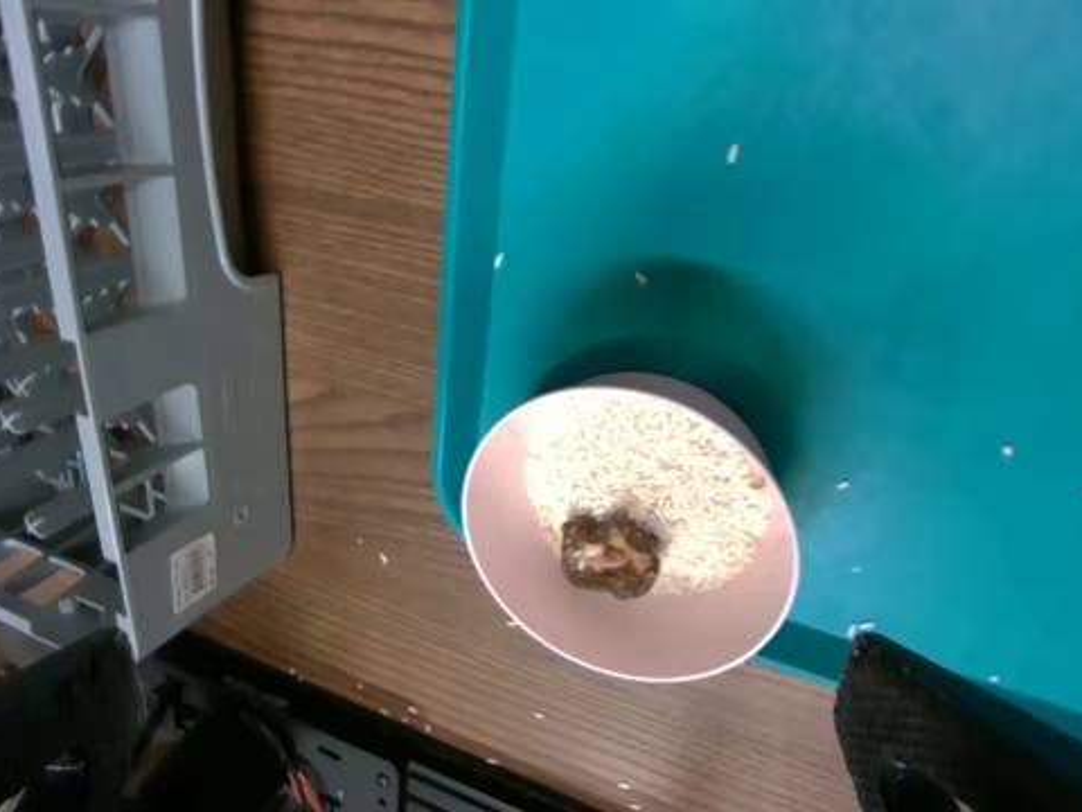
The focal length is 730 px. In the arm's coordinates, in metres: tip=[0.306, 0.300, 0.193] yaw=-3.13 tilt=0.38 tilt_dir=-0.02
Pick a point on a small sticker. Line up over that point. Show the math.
Small sticker: at (194, 578)
Spot straight below the gripper: (693, 296)
Error right in the picture ≈ -0.203 m
Error up in the picture ≈ -0.143 m
Picture right, in the arm's axes = (cos(yaw), sin(yaw)) = (cos(-3.13), sin(-3.13)) = (-1.000, -0.012)
Picture up, in the arm's axes = (-sin(yaw), cos(yaw)) = (0.012, -1.000)
Move = error right × picture right + error up × picture up = -0.203 × (-1.000, -0.012) + (-0.143) × (0.012, -1.000) = (0.201, 0.145) m
New position = tip + move = (0.306, 0.300) + (0.201, 0.145) = (0.507, 0.445) m
Distance to move = √(0.201² + 0.145²) = 0.248 m
Lined up before moving (within 0.02 m)? 0.248 ≥ 0.02, so no
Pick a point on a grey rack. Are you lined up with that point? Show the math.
Grey rack: at (222, 359)
Spot straight below the gripper: (693, 296)
Error right in the picture ≈ -0.193 m
Error up in the picture ≈ -0.042 m
Picture right, in the arm's axes = (cos(yaw), sin(yaw)) = (cos(-3.13), sin(-3.13)) = (-1.000, -0.012)
Picture up, in the arm's axes = (-sin(yaw), cos(yaw)) = (0.012, -1.000)
Move = error right × picture right + error up × picture up = -0.193 × (-1.000, -0.012) + (-0.042) × (0.012, -1.000) = (0.192, 0.044) m
New position = tip + move = (0.306, 0.300) + (0.192, 0.044) = (0.498, 0.344) m
Distance to move = √(0.192² + 0.044²) = 0.197 m
Lined up (within 0.02 m)? 0.197 ≥ 0.02, so no
